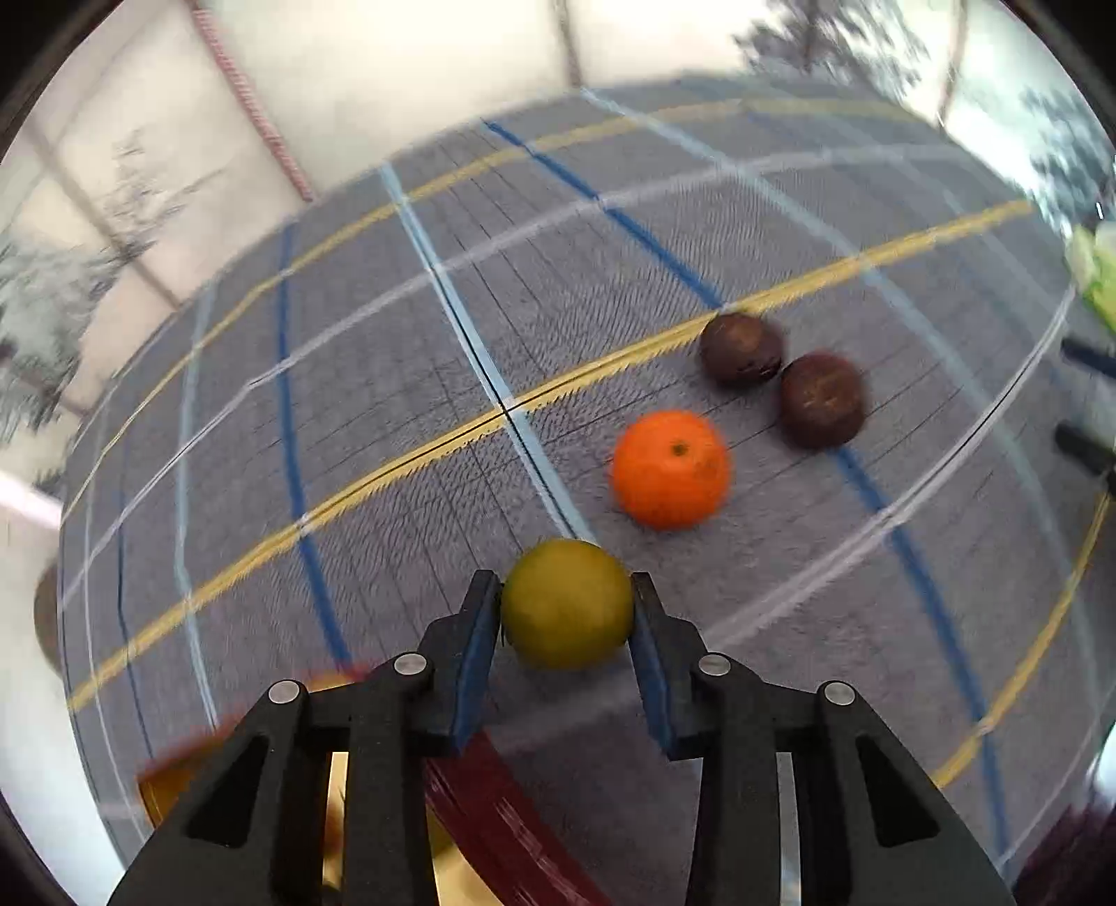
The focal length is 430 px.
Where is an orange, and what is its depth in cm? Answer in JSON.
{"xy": [670, 467], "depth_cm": 11.8}
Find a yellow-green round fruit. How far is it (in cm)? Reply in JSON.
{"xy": [567, 603], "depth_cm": 10.1}
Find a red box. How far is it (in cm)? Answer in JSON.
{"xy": [503, 830], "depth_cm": 8.5}
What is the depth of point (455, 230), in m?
0.221
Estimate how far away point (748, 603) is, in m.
0.125
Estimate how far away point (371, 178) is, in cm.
28.5
